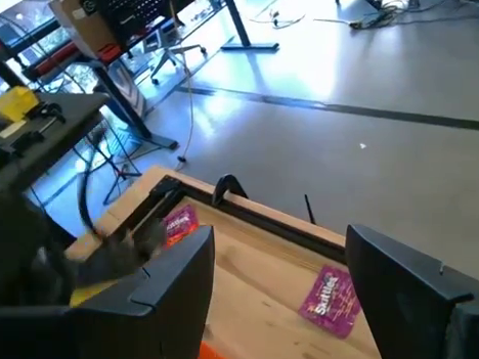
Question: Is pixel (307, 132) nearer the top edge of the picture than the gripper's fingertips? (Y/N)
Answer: Y.

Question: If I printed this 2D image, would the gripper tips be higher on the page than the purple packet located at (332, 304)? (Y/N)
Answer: Y.

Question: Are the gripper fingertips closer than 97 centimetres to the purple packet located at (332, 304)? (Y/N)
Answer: Y.

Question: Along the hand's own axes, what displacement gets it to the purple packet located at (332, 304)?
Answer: 9.3 centimetres to the right, 26.2 centimetres down, 27.4 centimetres forward.

